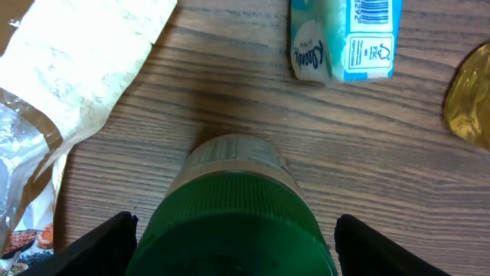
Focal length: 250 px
The lid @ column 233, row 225 stays put; if you carried the white label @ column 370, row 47 there, would you move it right or left across the image? left
Which of these two is closer to the gripper's fingertips: the teal carton @ column 344, row 31 or the yellow bottle? teal carton
Which is it in the photo: is the white label up or down from the yellow bottle? up
Measured from the lid, is the teal carton @ column 344, row 31 up or down in the camera frame? up
